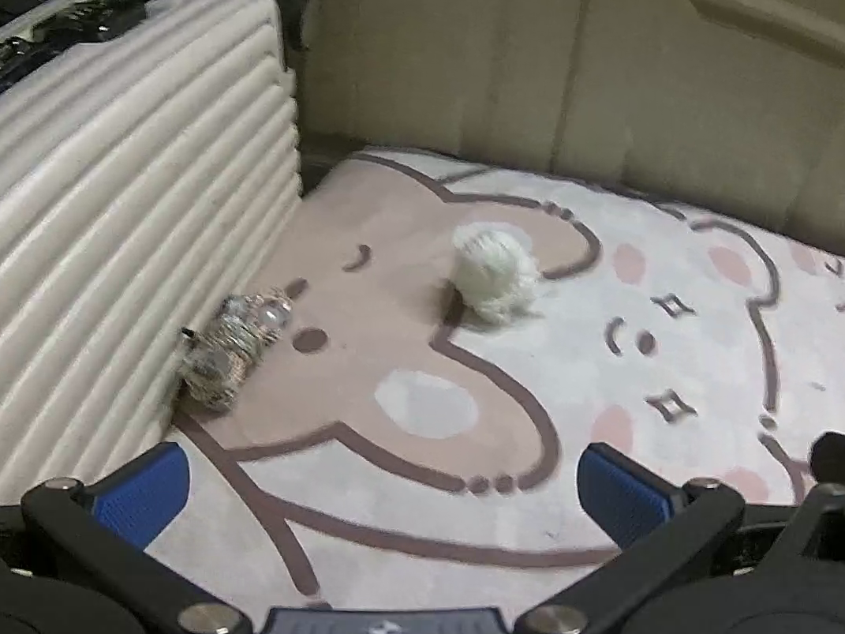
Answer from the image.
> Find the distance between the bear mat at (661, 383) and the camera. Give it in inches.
I'd estimate 14.5 inches.
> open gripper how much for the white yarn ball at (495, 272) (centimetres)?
Something like 6.2 centimetres.
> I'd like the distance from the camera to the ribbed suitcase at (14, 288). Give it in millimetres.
It's 213 millimetres away.
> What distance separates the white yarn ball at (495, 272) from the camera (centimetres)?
Close to 38.0 centimetres.
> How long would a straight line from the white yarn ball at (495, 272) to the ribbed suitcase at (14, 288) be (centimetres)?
It comes to 28.3 centimetres.
